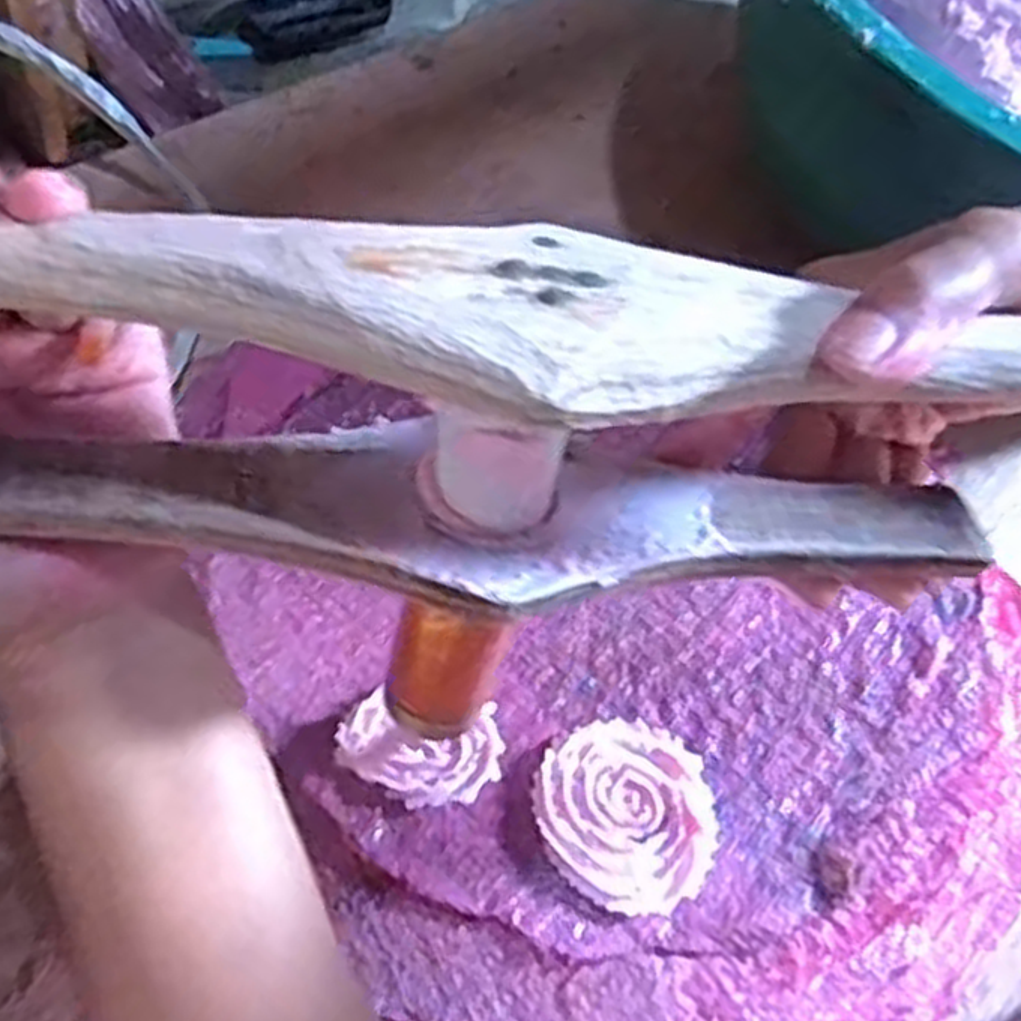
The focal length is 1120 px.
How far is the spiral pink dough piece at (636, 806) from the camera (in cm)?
45.3
